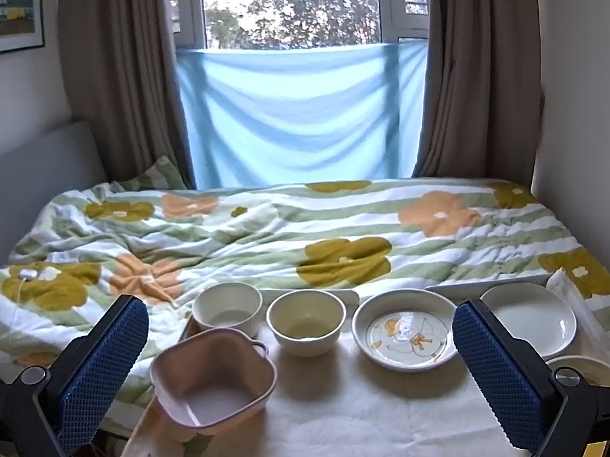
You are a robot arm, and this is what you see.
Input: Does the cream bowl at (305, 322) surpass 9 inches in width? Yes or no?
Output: No
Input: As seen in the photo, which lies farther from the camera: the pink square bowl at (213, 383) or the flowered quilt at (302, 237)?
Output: The flowered quilt lies farther out.
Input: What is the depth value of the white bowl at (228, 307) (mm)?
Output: Its depth is about 585 millimetres.
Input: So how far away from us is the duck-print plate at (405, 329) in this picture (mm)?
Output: Approximately 535 millimetres.
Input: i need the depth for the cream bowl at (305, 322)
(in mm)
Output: The cream bowl at (305, 322) sits about 550 millimetres away.
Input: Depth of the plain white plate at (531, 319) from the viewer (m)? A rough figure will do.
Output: The depth is 0.51 metres.
